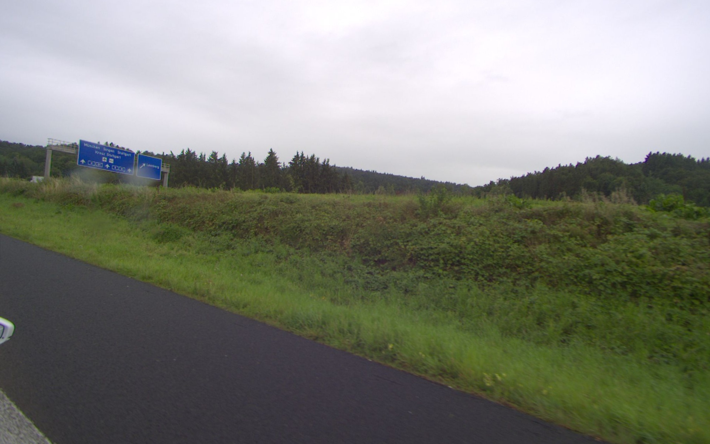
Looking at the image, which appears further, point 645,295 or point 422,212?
point 422,212

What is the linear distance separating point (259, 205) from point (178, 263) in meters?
4.79

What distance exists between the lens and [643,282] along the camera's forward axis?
22.9 ft

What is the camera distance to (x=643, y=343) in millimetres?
5885

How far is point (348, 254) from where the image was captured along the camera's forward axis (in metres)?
10.4

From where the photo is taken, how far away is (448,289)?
818 centimetres

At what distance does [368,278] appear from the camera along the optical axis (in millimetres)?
9224

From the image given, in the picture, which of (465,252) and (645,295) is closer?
(645,295)

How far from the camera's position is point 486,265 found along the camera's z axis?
27.9ft

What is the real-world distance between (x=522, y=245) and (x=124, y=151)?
241ft

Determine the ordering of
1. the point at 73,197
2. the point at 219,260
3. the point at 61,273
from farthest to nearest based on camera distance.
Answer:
the point at 73,197 > the point at 219,260 > the point at 61,273

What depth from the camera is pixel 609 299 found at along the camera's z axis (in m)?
7.04

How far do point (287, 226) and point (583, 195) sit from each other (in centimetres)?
865

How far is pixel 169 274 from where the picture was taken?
26.0ft

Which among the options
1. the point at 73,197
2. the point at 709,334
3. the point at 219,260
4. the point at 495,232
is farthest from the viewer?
the point at 73,197

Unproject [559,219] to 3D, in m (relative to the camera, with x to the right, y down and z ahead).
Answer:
(5.28, -0.31, 9.48)

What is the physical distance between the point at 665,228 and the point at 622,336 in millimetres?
4023

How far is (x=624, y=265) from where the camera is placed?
718 centimetres

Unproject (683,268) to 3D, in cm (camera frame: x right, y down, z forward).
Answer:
(611, 66, 681)

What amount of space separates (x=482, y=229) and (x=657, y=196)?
298 inches

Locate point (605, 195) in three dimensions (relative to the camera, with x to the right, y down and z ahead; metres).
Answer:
(6.36, -0.89, 9.32)

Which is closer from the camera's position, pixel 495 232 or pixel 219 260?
pixel 495 232

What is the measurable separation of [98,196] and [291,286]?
1625 cm
